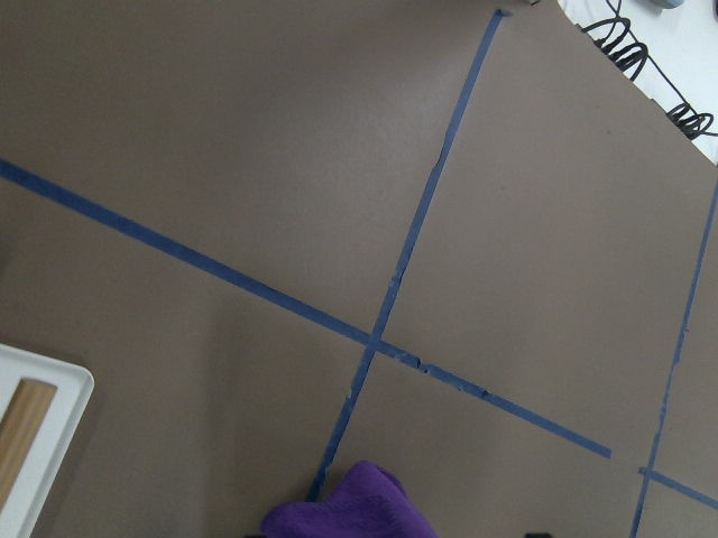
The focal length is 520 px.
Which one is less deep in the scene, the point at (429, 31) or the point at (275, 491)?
The point at (275, 491) is closer to the camera.

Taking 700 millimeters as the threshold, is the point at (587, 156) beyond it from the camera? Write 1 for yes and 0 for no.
0

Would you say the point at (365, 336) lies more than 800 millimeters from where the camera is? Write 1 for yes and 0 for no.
0

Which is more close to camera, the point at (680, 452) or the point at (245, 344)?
the point at (245, 344)

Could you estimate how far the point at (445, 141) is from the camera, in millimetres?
Maybe 465 millimeters.

